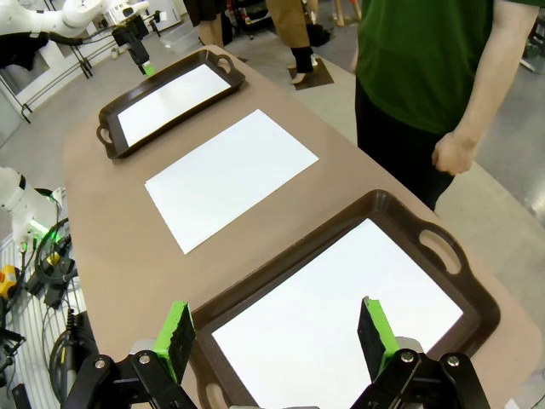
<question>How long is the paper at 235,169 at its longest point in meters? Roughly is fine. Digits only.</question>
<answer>0.30</answer>
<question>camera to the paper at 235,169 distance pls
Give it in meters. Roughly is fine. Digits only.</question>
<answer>0.59</answer>
